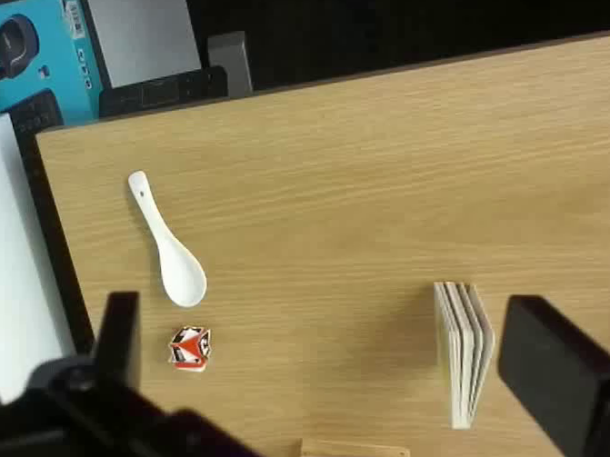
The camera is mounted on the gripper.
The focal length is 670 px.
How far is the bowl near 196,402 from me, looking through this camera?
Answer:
This image doesn't seem to have a bowl in it.
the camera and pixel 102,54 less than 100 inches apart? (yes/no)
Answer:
Yes.
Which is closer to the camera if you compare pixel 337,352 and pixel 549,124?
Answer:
Pixel 549,124.
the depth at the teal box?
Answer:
Its depth is about 42.7 inches.
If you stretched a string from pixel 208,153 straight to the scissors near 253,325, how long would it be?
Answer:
The camera can't see the scissors from here.
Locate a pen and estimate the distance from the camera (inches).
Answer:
I can't tell, because I don't see any pen.
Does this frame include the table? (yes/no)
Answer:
Yes.
